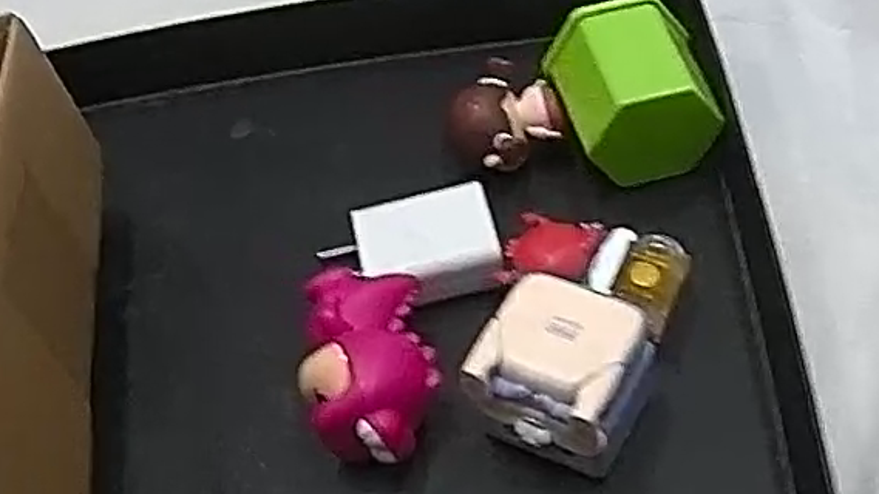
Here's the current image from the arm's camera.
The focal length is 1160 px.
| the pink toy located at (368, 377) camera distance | 34.7cm |
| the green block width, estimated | 4.9cm |
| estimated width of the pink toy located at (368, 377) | 4.2cm |
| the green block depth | 38.4cm |
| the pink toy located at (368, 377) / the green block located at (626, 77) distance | 14.0cm |
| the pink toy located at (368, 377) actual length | 6.1cm |
